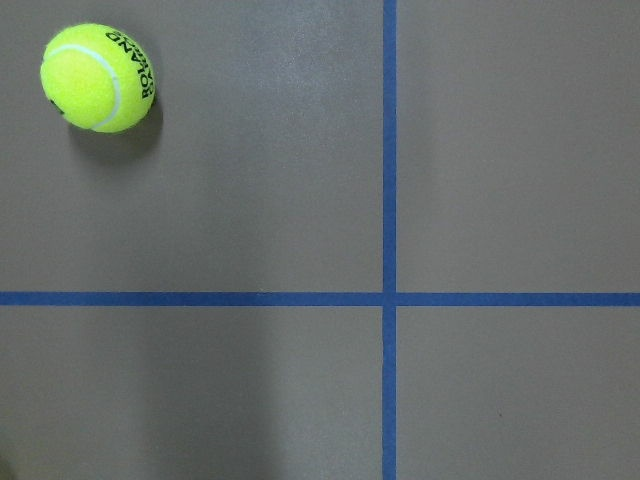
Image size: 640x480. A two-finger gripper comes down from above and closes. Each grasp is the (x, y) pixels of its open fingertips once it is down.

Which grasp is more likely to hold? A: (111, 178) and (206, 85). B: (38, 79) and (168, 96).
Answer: B

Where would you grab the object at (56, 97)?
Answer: [[59, 132], [149, 35]]

